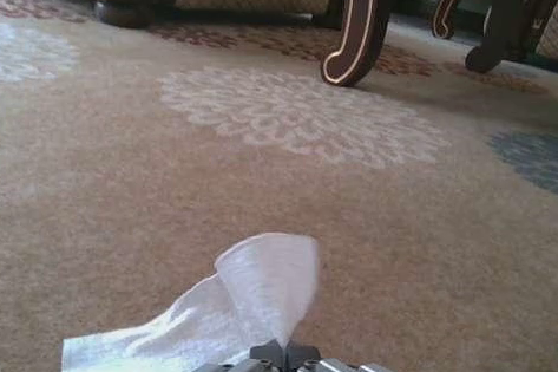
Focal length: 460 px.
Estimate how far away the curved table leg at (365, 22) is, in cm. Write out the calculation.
Real span: about 7.7 cm
Opposite edges: (344, 17), (385, 28)
Apparent span = sqrt((385 - 344)^2 + (28 - 17)^2) = 42 px
Distance from the camera = focal length * real span / apparent span = 460 * 7.7 / 42 = 84.3 cm
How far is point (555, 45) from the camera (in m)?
1.56
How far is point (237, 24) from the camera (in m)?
1.33
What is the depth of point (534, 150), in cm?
73.3
